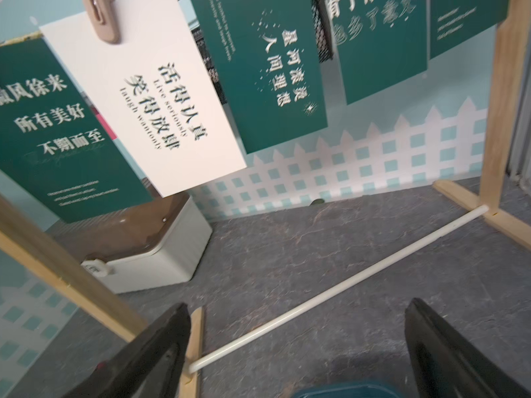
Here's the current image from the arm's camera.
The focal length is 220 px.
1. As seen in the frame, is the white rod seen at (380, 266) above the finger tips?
Yes
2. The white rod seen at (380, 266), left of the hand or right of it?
Right
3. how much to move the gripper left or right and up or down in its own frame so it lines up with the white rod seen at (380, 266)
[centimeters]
15.3 cm to the right, 21.0 cm down
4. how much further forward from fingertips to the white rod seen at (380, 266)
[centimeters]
25.3 cm
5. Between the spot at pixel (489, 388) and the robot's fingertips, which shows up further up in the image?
The robot's fingertips
